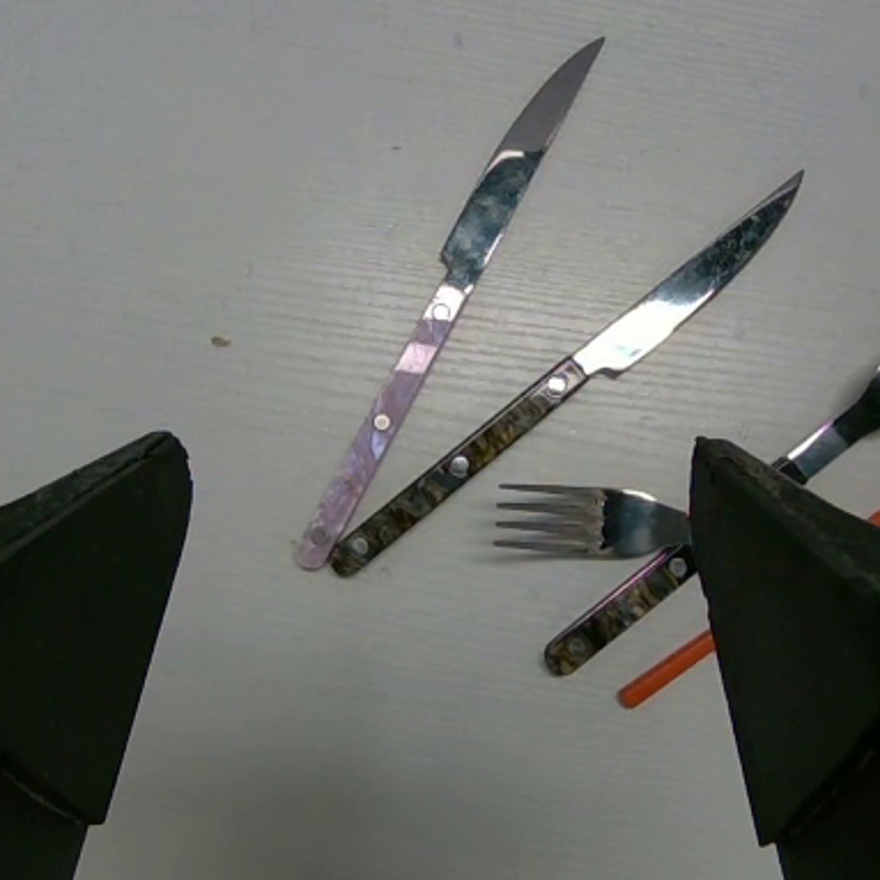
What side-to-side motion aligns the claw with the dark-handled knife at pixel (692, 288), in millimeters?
90 mm to the right
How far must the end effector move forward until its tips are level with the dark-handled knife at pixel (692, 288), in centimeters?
15.7 cm
